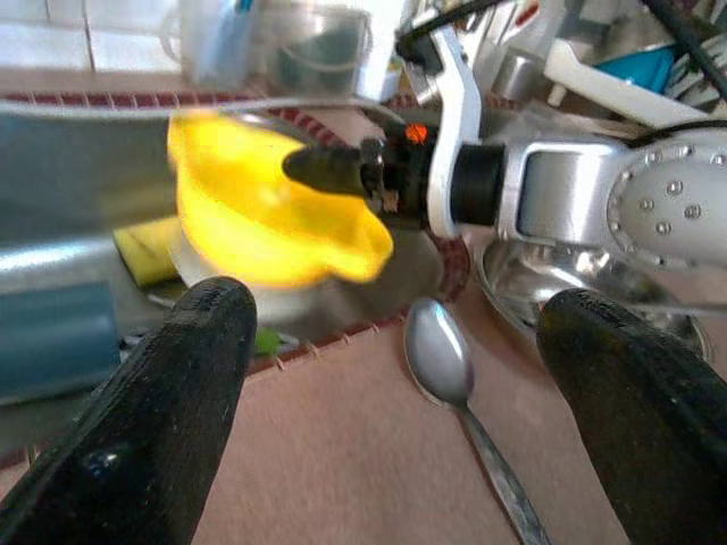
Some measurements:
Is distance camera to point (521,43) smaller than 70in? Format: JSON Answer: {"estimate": true}
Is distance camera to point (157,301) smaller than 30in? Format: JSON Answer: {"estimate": true}
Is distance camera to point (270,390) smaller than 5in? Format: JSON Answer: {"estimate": false}
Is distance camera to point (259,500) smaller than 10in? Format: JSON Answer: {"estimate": true}
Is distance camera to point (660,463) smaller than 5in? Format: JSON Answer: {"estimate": true}
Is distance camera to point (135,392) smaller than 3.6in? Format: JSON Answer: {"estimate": true}
